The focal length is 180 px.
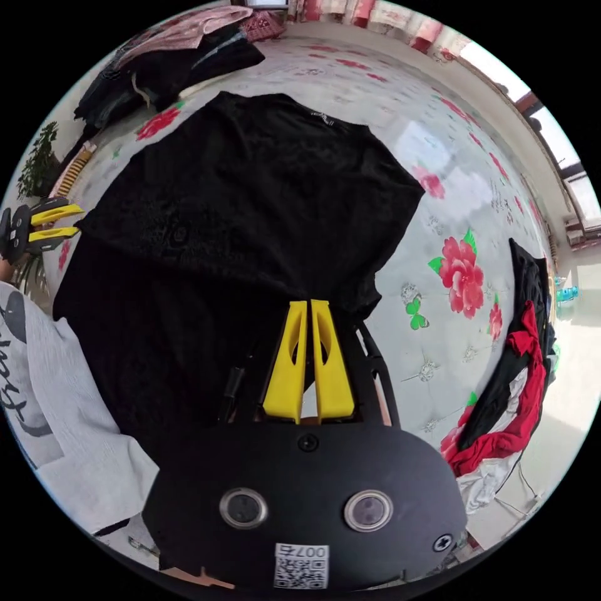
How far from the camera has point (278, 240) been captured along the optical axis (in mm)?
271

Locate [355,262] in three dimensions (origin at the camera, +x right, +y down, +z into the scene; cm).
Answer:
(9.6, -7.0, 27.5)

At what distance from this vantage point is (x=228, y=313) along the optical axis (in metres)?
0.261

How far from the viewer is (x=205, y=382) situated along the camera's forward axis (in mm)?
258

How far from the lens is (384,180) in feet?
0.926

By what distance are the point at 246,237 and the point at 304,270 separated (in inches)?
4.32

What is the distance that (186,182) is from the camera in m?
0.255

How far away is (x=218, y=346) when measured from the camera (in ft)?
0.851

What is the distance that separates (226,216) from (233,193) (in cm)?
4.7

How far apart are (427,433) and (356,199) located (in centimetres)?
56.2

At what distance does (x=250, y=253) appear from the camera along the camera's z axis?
265 millimetres

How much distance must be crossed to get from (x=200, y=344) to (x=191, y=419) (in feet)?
0.524

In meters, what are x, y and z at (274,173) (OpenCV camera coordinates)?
(-0.044, -0.250, 0.276)

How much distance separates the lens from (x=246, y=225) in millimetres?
266

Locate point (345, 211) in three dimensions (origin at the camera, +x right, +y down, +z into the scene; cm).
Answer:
(8.6, -16.8, 28.1)

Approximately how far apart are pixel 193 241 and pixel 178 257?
0.125 feet

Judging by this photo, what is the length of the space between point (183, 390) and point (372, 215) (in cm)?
46.8

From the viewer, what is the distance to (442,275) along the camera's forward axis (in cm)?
29.6
